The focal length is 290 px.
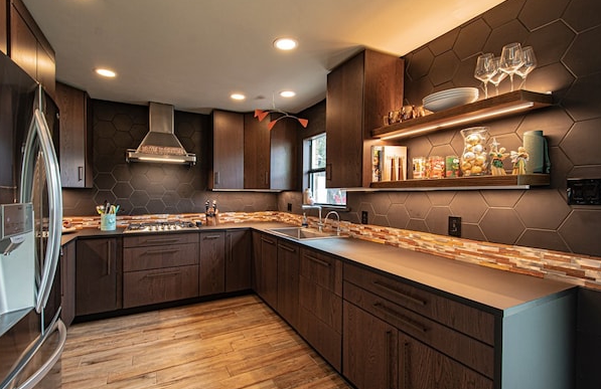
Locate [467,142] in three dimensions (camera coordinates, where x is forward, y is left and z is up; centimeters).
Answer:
(166, -94, 30)

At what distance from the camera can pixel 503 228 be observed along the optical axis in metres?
1.63

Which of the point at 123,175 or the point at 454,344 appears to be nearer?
the point at 454,344

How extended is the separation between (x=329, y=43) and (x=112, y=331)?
312cm

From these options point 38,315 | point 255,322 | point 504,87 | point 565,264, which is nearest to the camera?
point 38,315

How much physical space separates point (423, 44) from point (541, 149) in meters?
1.14

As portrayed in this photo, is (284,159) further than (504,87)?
Yes

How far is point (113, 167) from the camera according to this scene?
3443 mm

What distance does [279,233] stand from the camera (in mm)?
2979

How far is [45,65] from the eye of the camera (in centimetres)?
197

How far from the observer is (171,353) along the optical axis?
7.46ft

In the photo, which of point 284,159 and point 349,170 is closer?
point 349,170

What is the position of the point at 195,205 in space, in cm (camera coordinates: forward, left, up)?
(391, 145, -15)

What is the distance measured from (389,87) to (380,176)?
2.30 ft

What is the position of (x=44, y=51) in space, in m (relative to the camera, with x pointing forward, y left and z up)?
(1.95, 1.79, 1.00)

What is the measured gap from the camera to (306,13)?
1.73 m

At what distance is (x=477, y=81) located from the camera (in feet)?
5.94

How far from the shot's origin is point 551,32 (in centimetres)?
148

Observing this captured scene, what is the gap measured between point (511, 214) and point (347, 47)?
1.54 metres

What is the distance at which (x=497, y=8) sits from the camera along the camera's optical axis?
1695mm

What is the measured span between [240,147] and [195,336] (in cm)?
233

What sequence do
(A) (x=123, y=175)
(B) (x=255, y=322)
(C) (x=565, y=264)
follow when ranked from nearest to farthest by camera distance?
1. (C) (x=565, y=264)
2. (B) (x=255, y=322)
3. (A) (x=123, y=175)

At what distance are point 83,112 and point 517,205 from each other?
388 centimetres
